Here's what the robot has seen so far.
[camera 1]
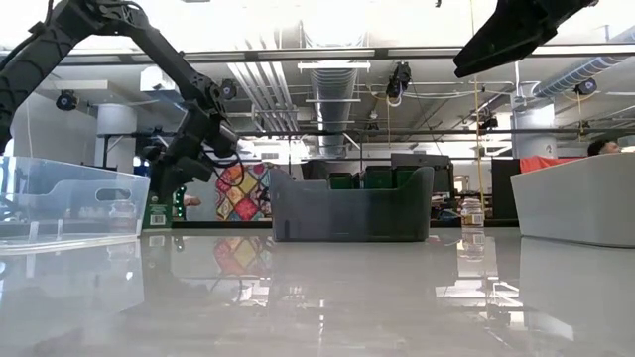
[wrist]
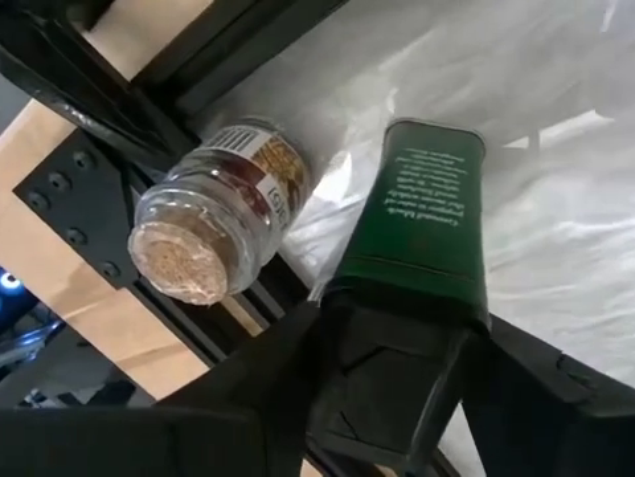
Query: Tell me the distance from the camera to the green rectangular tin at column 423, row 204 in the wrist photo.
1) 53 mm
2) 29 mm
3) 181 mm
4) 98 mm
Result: 4
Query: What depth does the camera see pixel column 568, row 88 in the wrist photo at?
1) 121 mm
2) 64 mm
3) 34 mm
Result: 1
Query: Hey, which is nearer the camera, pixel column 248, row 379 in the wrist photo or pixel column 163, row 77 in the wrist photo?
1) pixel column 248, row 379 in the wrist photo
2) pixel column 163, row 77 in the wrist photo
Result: 1
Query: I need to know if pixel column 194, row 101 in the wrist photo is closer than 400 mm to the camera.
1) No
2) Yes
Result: 2
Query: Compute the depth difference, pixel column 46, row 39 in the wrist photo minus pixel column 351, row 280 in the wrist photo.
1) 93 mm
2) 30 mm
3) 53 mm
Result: 3
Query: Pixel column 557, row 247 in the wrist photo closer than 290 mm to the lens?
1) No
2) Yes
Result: 2
